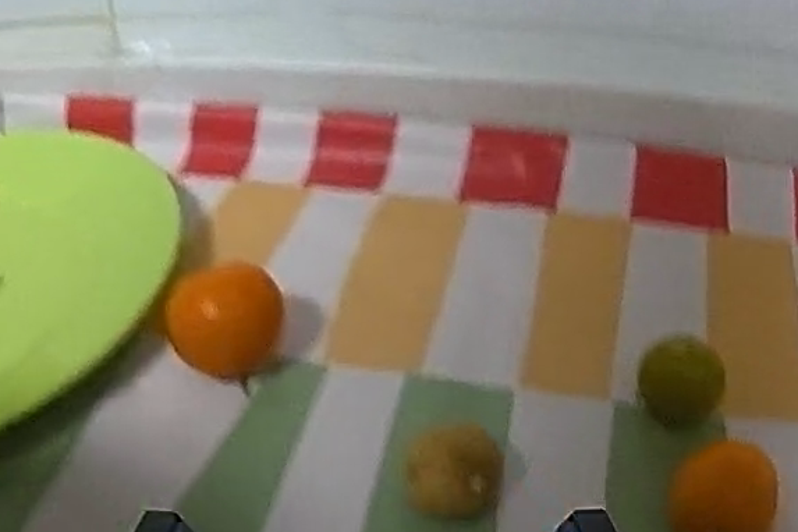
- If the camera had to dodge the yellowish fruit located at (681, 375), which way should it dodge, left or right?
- Left.
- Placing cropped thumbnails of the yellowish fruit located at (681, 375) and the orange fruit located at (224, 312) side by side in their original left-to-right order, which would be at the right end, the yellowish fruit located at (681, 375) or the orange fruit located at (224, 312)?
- The yellowish fruit.
